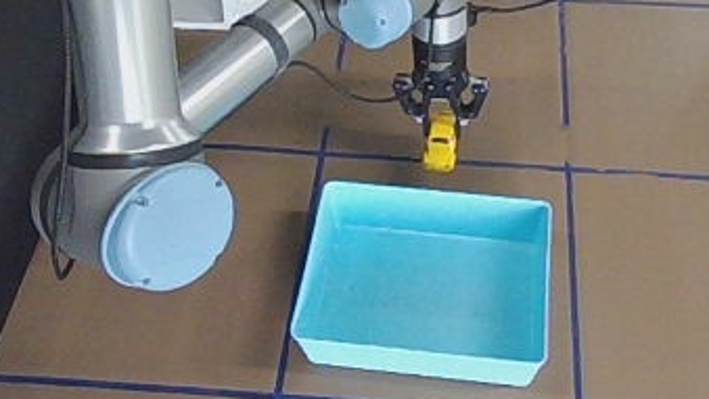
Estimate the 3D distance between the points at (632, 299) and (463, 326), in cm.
24.9
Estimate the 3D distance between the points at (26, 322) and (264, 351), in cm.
34.4
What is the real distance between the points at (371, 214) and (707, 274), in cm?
50.2
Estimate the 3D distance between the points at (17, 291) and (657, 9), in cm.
118.4
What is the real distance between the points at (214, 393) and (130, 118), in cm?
50.8
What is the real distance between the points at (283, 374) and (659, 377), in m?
0.507
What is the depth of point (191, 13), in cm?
141.8
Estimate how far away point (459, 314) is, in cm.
108.5
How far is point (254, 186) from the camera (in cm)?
121.8
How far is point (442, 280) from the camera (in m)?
1.113
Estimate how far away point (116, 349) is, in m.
1.061
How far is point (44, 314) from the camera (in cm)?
109.0
